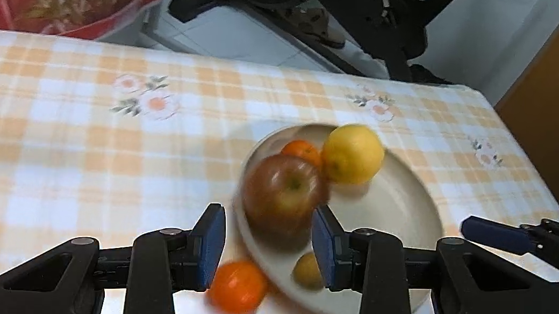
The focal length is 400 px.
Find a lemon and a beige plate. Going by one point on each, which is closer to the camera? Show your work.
Lemon: pixel (353, 152), depth ~ 34.1 cm
Beige plate: pixel (395, 202), depth ~ 37.8 cm
Comparison: 34.1 < 37.8
Closer to the camera: lemon
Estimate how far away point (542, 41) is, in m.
1.10
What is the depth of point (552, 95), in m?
0.73
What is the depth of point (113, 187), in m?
0.30
